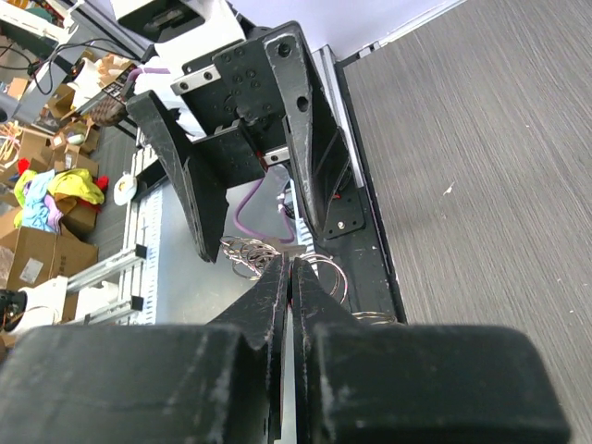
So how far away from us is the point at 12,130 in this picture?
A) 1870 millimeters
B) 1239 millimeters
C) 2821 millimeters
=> C
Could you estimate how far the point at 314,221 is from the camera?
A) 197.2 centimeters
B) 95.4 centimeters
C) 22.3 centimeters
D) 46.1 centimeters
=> C
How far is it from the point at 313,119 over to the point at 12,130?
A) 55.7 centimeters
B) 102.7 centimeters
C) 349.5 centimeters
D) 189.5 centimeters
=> C
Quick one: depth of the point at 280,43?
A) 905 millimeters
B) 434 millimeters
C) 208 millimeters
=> C
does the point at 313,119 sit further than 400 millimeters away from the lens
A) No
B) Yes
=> A
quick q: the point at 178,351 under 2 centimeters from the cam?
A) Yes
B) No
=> B
